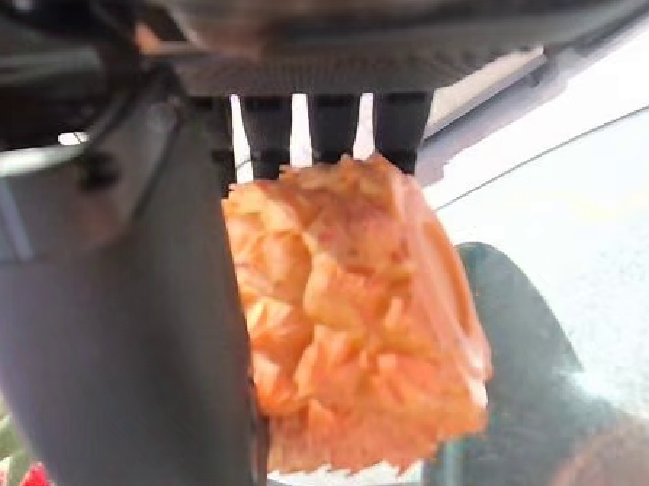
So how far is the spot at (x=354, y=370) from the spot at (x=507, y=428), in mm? Roughly 132 millimeters.
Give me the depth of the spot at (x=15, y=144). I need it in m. Close to 0.047 meters.
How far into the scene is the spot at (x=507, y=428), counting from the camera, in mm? About 198 millimeters.
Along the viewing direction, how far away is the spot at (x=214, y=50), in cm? 5.3 centimeters from the camera.
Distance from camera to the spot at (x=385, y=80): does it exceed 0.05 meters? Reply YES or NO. YES.
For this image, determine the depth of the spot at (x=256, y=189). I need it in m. About 0.118 meters.
